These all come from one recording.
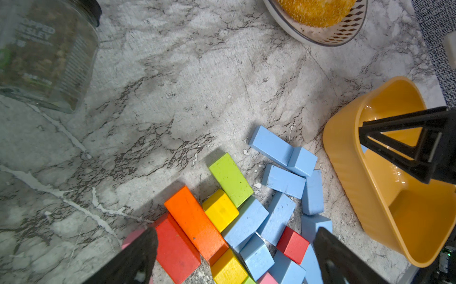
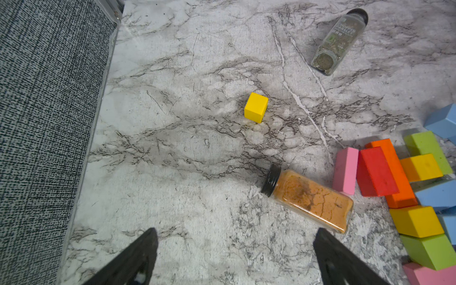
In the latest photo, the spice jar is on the right.
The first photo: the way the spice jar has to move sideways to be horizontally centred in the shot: right.
